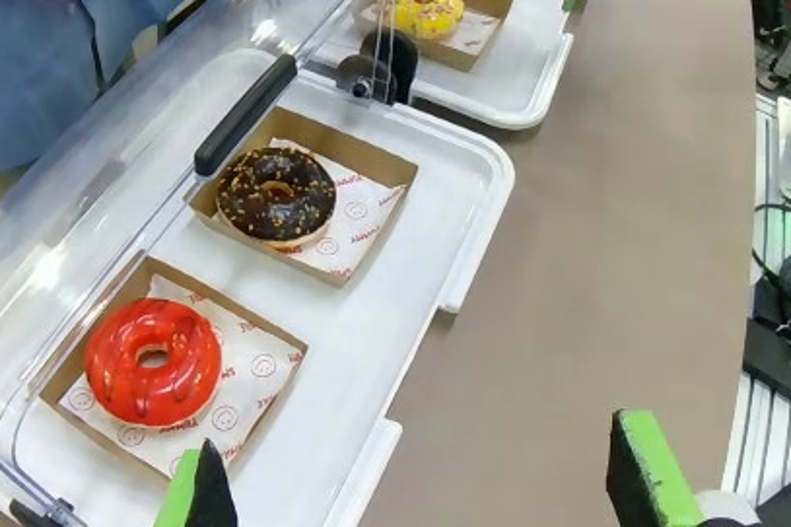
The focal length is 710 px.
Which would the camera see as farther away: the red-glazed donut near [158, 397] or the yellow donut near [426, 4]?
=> The yellow donut sits farther back.
